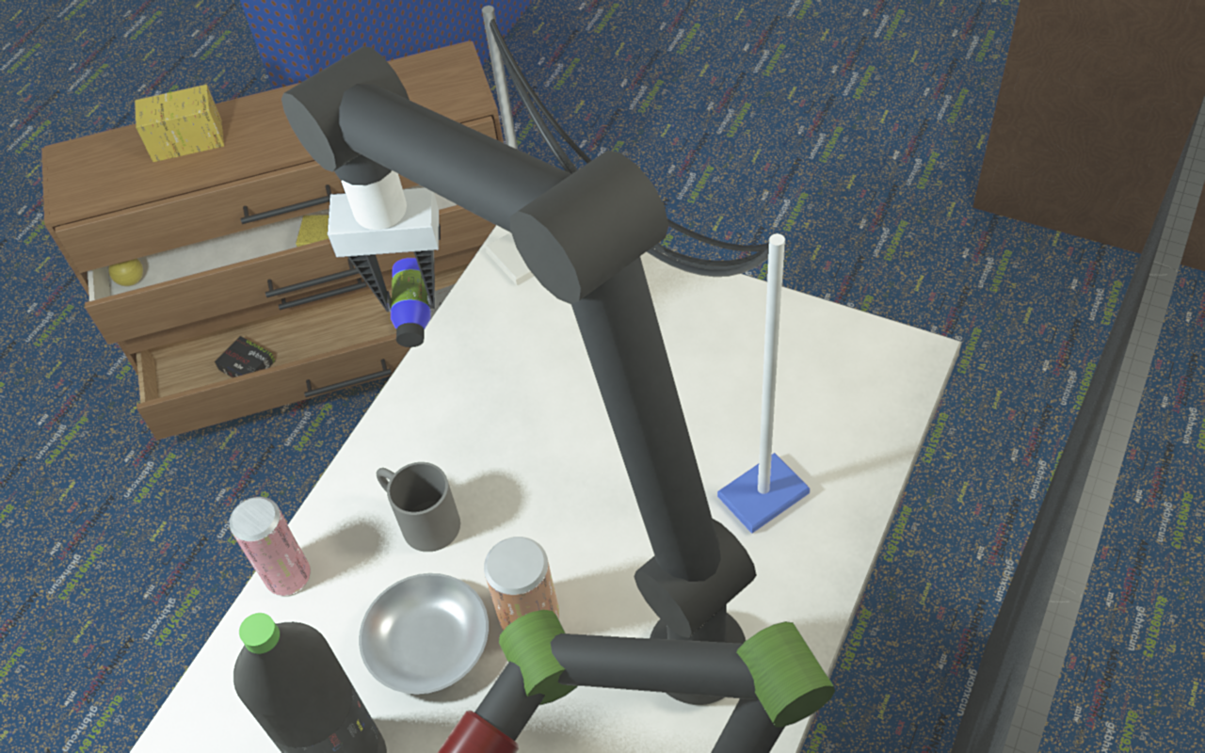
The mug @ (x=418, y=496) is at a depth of 1.47 m.
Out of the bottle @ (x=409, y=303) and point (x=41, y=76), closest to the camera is the bottle @ (x=409, y=303).
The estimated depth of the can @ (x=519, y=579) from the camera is 1.28 m.
